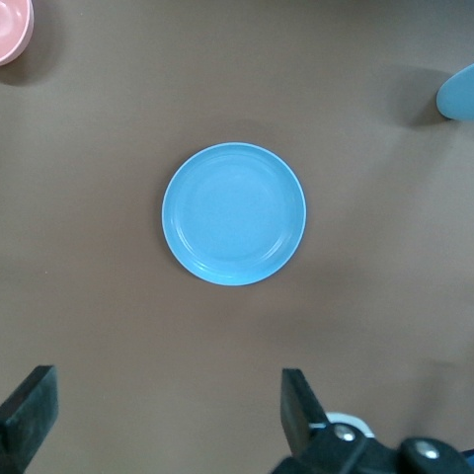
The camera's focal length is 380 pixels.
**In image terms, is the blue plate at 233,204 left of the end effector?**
no

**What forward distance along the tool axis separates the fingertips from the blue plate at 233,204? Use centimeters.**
39cm

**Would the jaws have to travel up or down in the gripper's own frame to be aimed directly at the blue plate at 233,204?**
up

